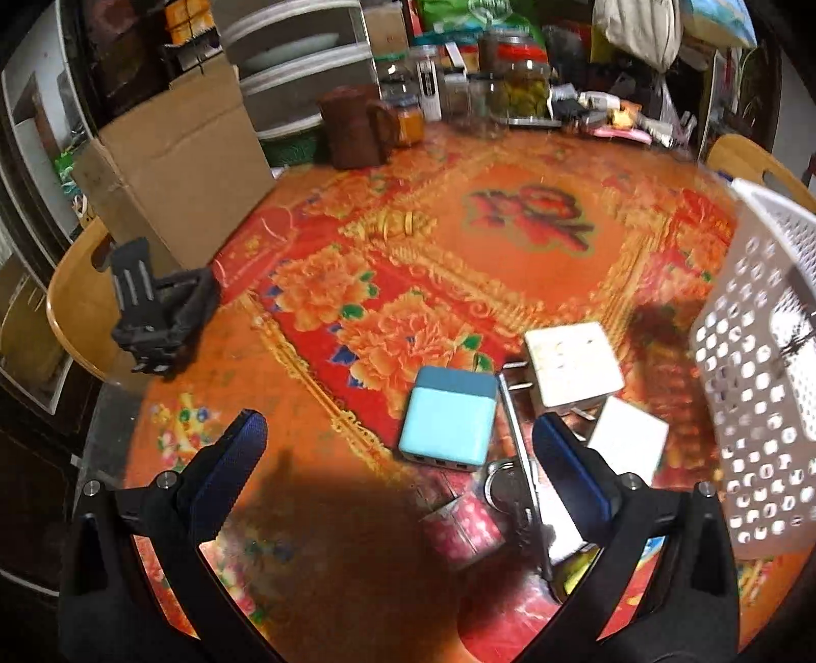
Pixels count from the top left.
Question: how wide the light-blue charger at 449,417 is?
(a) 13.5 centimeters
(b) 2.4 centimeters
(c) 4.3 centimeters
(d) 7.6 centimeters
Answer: (c)

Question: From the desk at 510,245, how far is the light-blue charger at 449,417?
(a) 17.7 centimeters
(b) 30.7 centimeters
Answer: (a)

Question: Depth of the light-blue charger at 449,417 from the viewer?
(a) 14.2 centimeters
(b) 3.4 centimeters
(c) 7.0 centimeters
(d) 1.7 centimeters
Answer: (a)

